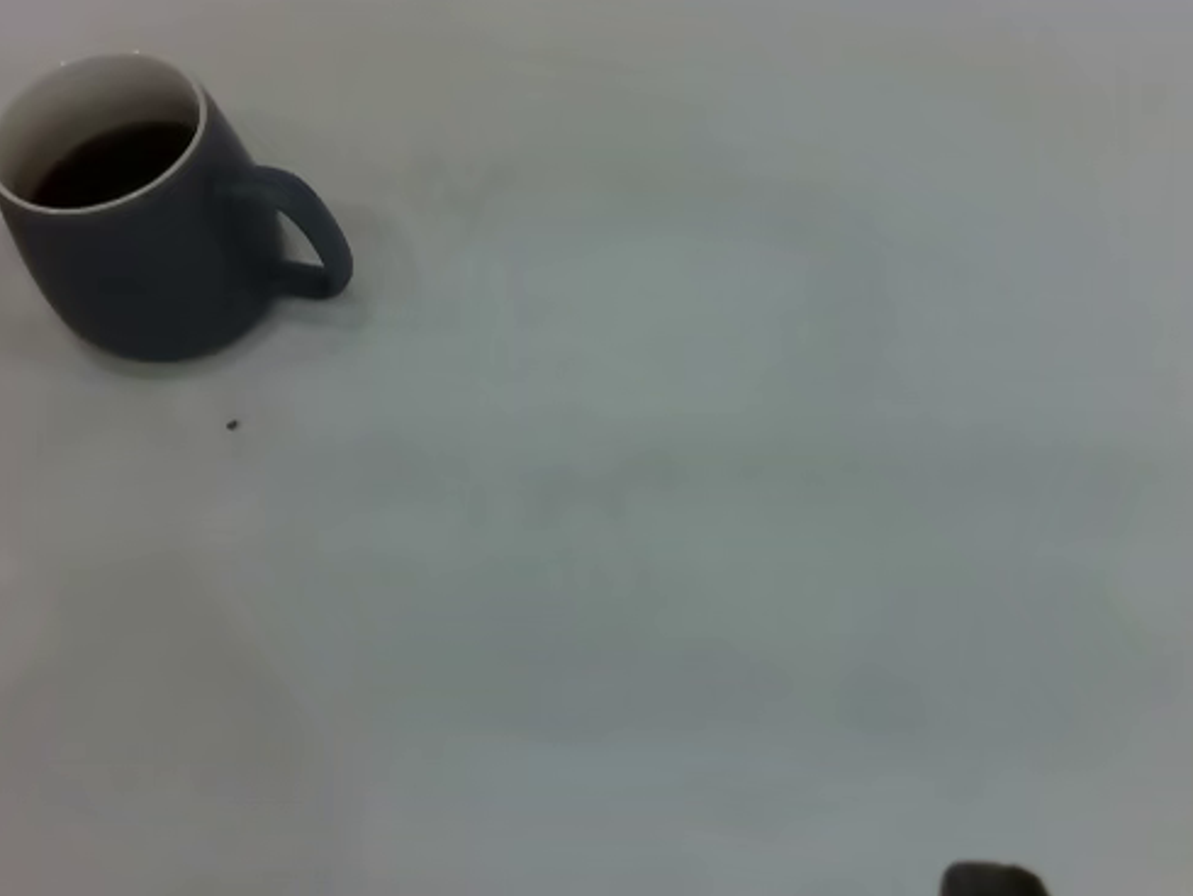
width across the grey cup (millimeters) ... 91
